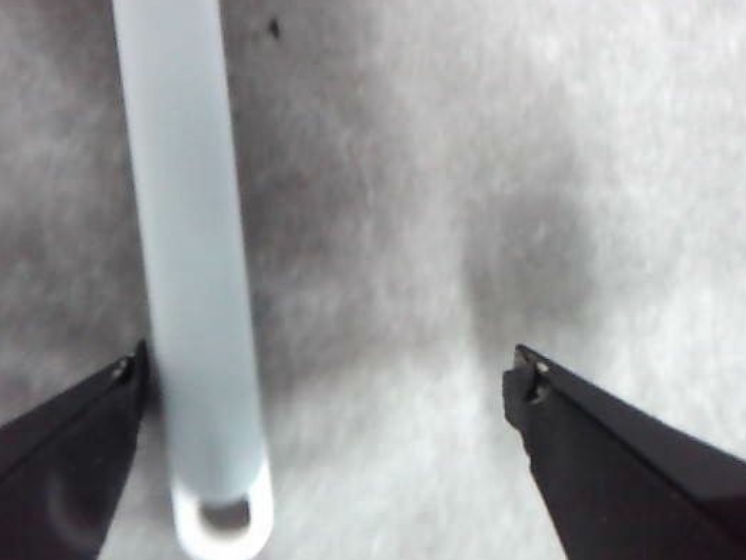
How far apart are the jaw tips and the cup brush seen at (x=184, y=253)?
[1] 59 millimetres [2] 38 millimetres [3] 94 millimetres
2

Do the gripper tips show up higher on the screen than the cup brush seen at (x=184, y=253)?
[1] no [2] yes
1

